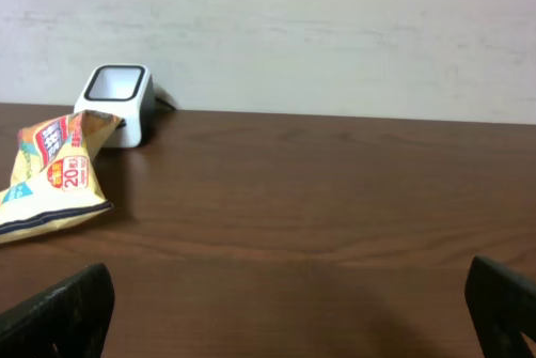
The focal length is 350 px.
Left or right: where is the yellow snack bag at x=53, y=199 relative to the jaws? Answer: Left, I think.
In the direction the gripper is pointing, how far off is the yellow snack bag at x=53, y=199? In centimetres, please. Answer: Looks like 19.1 centimetres.
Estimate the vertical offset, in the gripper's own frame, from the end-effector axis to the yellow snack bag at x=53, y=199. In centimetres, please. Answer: The gripper should go 8.0 centimetres down.
